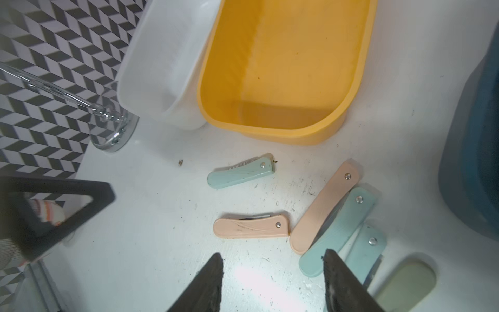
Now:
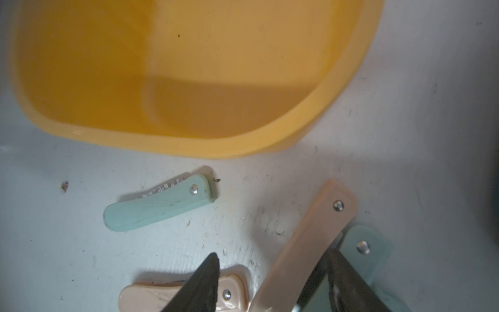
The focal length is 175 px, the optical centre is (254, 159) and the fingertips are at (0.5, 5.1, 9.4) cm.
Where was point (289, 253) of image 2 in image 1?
[316, 203]
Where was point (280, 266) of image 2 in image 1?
[310, 211]
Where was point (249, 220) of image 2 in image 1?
[293, 186]
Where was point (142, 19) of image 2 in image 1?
[240, 69]
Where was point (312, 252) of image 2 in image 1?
[330, 203]
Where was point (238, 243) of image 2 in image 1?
[286, 198]
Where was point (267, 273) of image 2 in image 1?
[302, 215]
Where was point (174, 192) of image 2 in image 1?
[250, 166]
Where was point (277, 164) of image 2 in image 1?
[312, 154]
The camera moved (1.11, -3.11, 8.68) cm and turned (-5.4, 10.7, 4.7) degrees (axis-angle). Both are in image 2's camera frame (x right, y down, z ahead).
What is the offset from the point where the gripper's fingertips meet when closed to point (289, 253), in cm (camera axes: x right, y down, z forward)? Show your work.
In image 1: (316, 203)
Lens distortion: small
With the camera's turn undone = (316, 203) rotated by (5.4, -10.7, -4.7) degrees = (283, 181)
Parallax in y = 181 - 253 = -72 px
Pixels from centre = 181 - 159 = 22 px
Depth = (focal length * move down - pixels from centre * move ahead) / parallax = (175 * (-3.11) - 22 * 8.68) / (-72) = (-544.25 - 190.96) / (-72) = -735.21 / (-72) = 10.2 cm
Right of the camera: about 2.0 cm
Down from the camera: about 5.1 cm
Offset = (right, down, depth) - fingertips = (2.0, 5.1, 10.2) - (0.5, 5.1, 9.4) = (1.5, 0.0, 0.8) cm
Between the fingers? maybe
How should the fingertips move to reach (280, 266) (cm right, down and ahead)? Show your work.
In image 1: (310, 211)
Lens distortion: small
With the camera's turn undone = (310, 211) rotated by (5.4, -10.7, -4.7) degrees = (278, 189)
Parallax in y = 189 - 266 = -77 px
Pixels from centre = 189 - 159 = 30 px
Depth = (focal length * move down - pixels from centre * move ahead) / parallax = (175 * (-3.11) - 30 * 8.68) / (-77) = (-544.25 - 260.4) / (-77) = -804.65 / (-77) = 10.4 cm
Right of the camera: about 1.5 cm
Down from the camera: about 5.9 cm
Offset = (right, down, depth) - fingertips = (1.5, 5.9, 10.4) - (0.5, 5.1, 9.4) = (1.0, 0.8, 1.0) cm
Between the fingers? maybe
